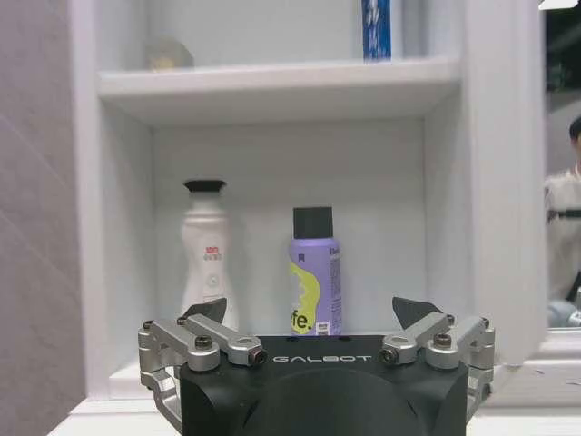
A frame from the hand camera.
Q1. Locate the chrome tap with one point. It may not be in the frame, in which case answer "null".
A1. null

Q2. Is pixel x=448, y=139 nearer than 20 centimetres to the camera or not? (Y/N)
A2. N

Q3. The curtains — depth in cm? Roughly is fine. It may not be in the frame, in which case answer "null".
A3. null

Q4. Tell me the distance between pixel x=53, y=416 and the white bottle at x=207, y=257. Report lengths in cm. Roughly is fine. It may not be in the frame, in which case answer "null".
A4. About 25 centimetres

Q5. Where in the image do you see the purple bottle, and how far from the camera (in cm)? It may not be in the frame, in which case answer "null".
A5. x=315, y=273, 31 centimetres

